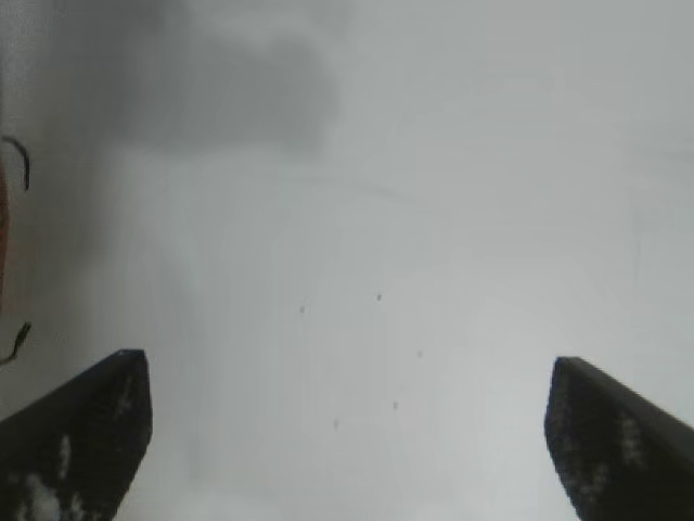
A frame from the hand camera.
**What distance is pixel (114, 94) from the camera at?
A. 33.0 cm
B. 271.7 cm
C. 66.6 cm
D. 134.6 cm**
A. 33.0 cm

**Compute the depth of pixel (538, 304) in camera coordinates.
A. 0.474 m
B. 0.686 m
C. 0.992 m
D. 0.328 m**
D. 0.328 m

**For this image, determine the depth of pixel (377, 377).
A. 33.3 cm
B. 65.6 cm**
A. 33.3 cm

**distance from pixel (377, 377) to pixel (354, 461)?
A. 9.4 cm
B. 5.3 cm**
B. 5.3 cm

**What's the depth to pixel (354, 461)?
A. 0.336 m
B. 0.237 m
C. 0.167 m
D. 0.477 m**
A. 0.336 m

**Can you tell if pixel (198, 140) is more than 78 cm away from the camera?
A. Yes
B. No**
B. No

